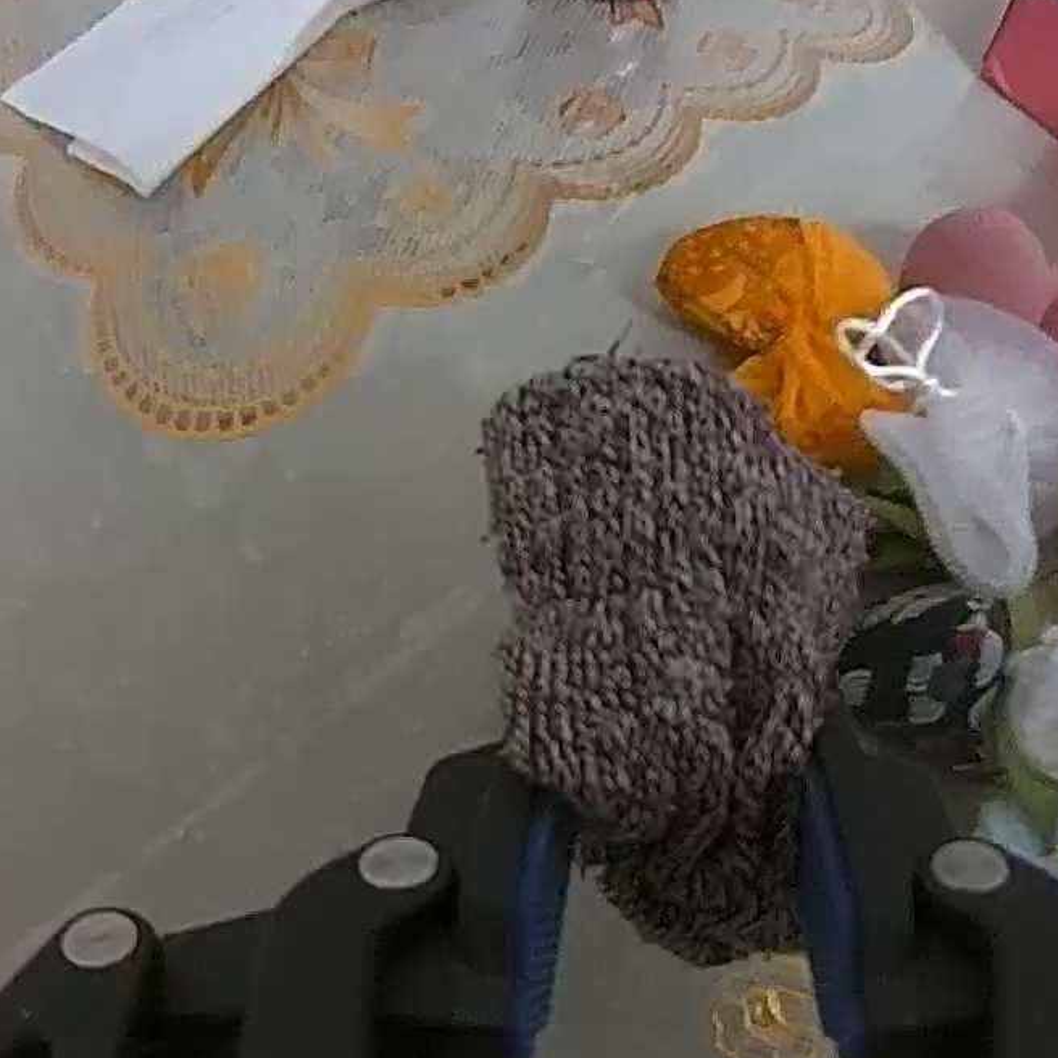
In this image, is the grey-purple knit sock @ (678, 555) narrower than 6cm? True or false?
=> true
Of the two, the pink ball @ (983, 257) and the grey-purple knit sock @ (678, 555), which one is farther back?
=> the pink ball
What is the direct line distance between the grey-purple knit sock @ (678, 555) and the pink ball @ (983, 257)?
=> 15.5cm
